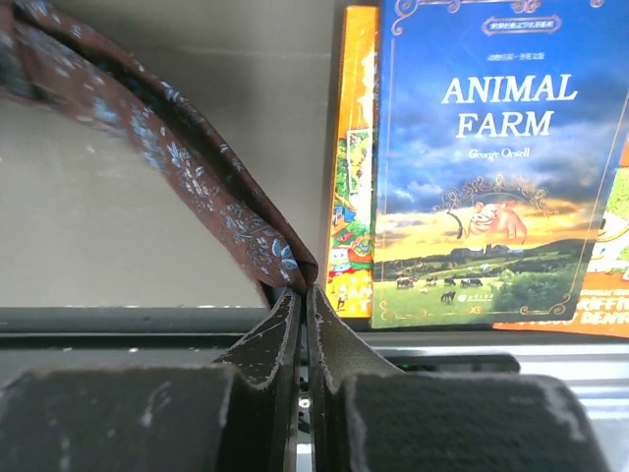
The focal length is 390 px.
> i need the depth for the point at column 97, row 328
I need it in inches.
That's 12.4 inches.
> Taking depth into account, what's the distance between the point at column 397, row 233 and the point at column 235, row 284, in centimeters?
That's roughly 12.9 centimeters.
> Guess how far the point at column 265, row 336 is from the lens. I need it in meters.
Roughly 0.092 meters.
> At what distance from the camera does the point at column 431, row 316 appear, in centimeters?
It's about 27.3 centimeters away.
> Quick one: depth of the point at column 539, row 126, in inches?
Depth: 8.6 inches.
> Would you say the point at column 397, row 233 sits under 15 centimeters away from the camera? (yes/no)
no
